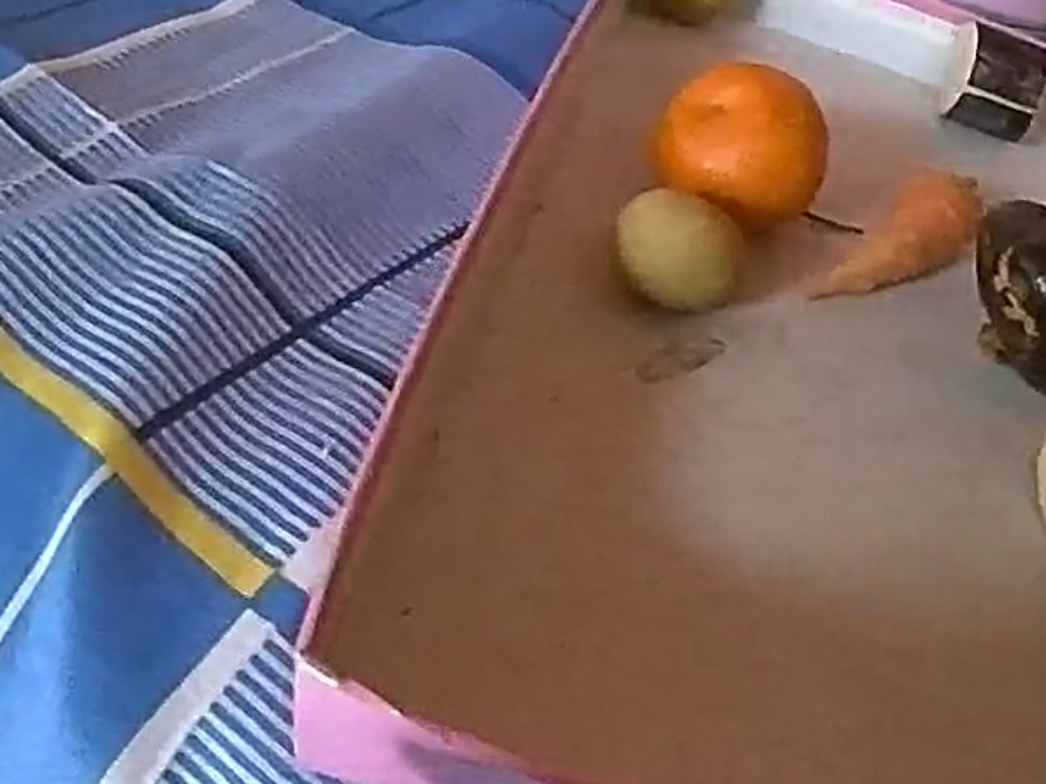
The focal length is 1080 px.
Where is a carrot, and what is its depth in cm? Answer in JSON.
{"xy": [927, 228], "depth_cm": 25.2}
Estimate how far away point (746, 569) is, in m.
0.189
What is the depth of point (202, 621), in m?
0.160
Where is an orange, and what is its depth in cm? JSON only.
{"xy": [741, 134], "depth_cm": 22.9}
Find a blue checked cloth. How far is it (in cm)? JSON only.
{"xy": [0, 188], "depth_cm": 20.6}
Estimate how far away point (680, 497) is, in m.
0.196
